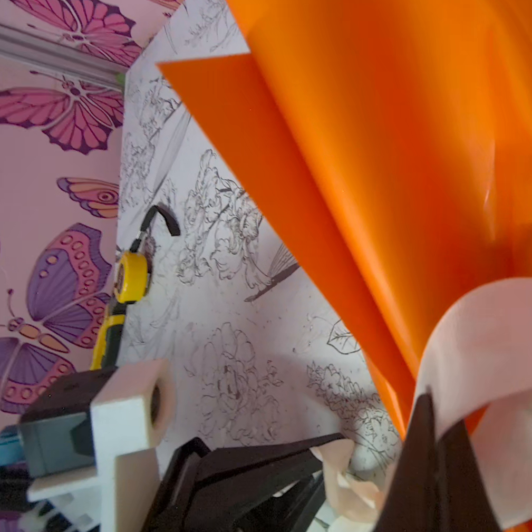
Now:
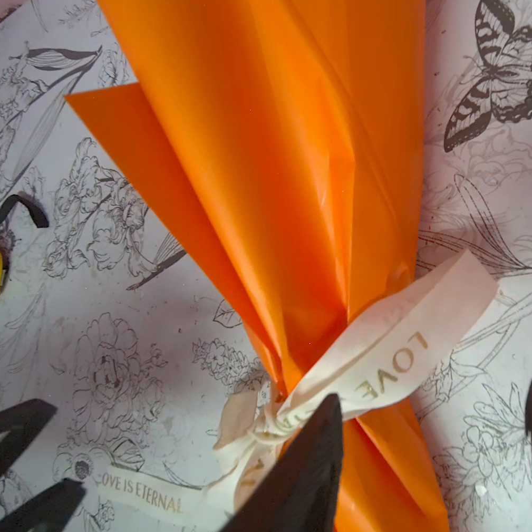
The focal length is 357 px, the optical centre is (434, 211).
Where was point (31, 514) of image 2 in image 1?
moved
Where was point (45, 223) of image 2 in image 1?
[177, 231]
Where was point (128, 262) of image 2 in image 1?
[245, 273]
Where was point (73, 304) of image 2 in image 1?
[200, 310]
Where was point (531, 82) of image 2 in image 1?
out of view
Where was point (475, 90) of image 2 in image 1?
out of view
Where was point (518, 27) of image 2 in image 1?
out of view
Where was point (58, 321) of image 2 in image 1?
[188, 326]
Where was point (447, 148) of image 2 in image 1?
out of view
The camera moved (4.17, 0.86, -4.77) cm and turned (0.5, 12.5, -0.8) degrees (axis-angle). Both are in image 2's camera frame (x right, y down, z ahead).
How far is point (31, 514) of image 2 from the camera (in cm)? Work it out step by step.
In image 1: it moved, so can't triangulate
Depth ≈ 15.3 cm
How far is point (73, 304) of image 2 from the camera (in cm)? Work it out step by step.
In image 1: (200, 310)
Lens distortion: small, but non-square pixels can throw off triangulation
Depth ≈ 35.3 cm
